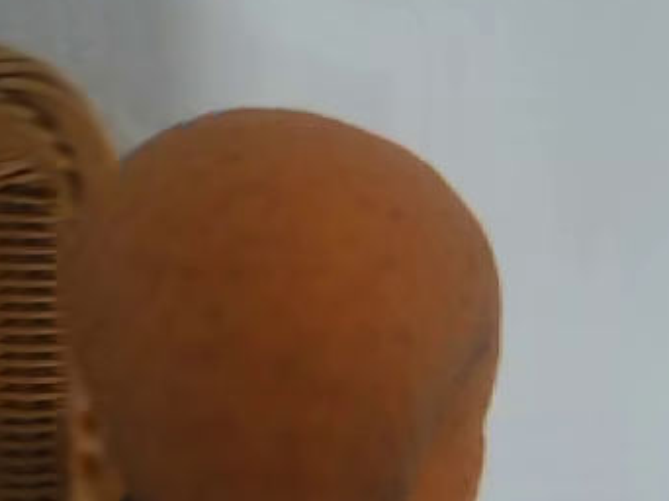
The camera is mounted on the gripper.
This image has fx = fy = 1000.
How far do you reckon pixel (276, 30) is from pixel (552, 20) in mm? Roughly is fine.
79 mm
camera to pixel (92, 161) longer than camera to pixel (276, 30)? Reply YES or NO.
NO
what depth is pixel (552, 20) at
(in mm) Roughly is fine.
286 mm
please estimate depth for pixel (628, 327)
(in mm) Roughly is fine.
295 mm
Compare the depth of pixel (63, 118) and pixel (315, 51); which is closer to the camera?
pixel (63, 118)
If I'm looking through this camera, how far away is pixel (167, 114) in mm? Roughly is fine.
304 mm
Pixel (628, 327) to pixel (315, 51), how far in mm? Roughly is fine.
121 mm
